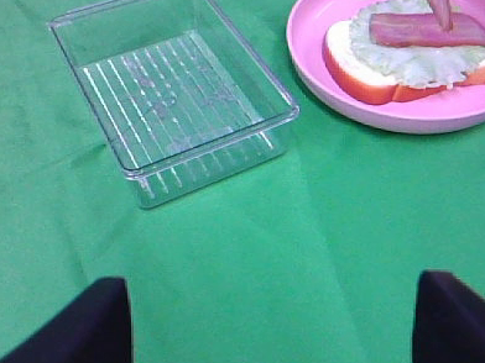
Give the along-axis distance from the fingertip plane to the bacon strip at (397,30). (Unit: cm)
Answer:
43 cm or so.
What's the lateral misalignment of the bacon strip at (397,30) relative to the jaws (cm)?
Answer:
Roughly 12 cm to the right for the bacon strip at (397,30).
